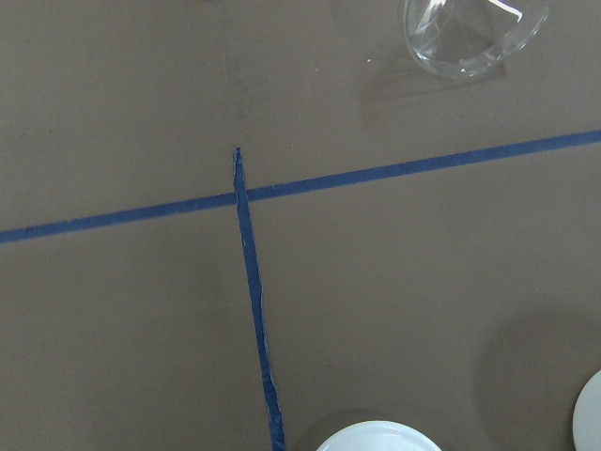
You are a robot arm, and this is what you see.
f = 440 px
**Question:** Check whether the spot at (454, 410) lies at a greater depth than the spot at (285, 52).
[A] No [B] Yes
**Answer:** [A]

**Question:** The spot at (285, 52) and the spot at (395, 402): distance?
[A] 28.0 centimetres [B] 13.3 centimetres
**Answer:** [A]

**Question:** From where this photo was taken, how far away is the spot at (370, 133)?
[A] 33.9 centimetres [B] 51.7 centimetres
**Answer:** [A]

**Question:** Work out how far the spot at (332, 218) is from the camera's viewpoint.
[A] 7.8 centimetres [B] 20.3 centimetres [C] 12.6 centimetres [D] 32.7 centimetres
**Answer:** [D]

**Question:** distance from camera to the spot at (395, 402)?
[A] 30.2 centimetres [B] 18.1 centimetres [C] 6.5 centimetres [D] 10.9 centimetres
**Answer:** [A]

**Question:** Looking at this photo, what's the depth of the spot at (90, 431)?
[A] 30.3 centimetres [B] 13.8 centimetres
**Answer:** [A]

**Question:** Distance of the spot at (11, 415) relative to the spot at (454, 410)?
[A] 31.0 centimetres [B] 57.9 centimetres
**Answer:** [A]

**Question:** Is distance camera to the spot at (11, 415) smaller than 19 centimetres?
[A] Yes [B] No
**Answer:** [B]

